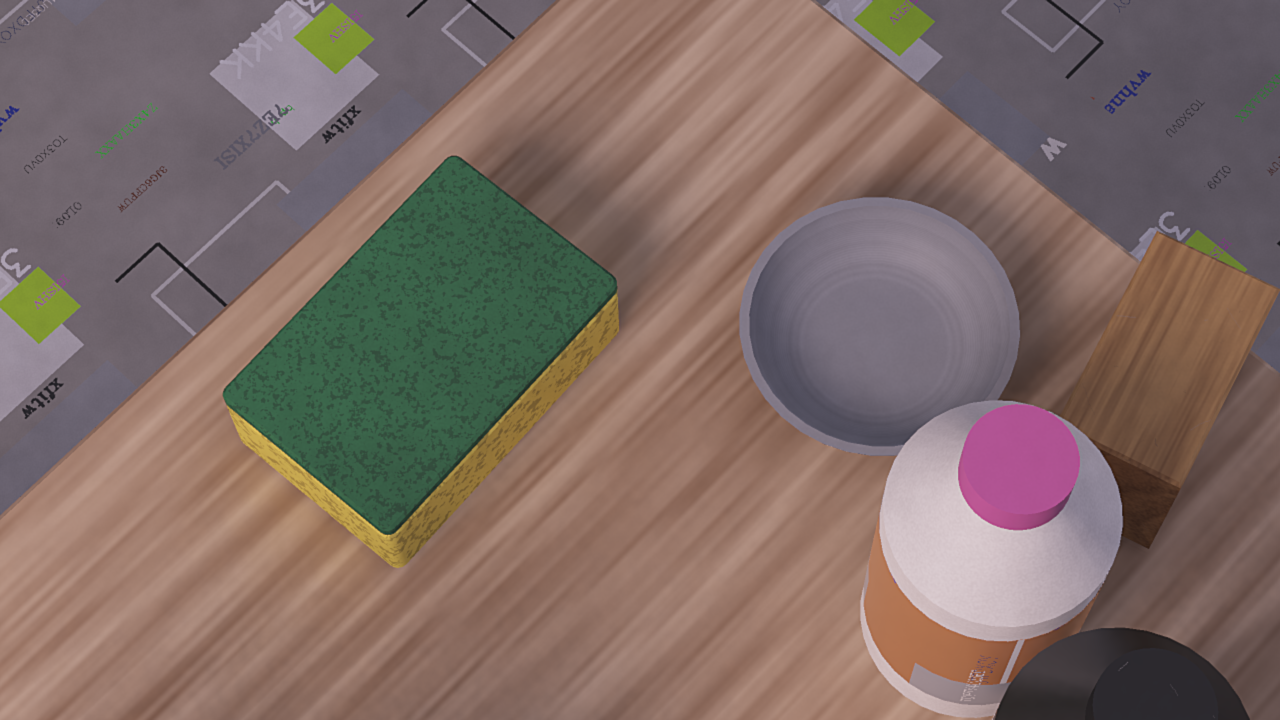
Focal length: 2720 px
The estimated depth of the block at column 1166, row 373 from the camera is 790 millimetres.
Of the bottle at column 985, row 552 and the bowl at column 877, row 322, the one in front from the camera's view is the bottle.
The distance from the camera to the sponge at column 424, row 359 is 816 millimetres.
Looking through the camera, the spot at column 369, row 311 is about 822 millimetres away.
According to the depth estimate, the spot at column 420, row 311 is 821 millimetres from the camera.
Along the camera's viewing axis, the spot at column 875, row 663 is 818 millimetres out.
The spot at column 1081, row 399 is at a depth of 788 millimetres.
